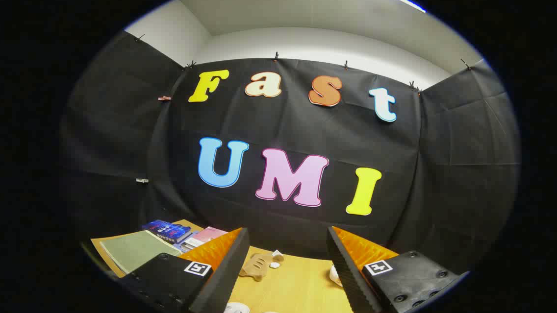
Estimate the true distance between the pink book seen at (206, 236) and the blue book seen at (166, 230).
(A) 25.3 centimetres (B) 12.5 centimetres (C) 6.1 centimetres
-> A
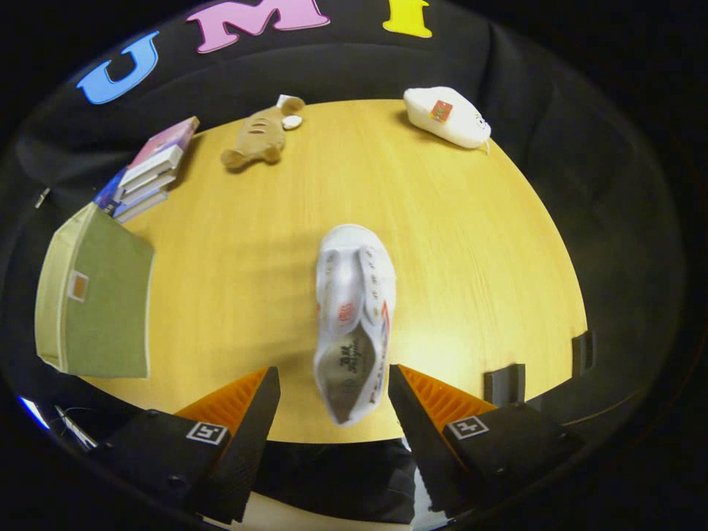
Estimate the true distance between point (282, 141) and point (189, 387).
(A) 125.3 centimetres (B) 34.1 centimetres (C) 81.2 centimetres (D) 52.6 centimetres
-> D
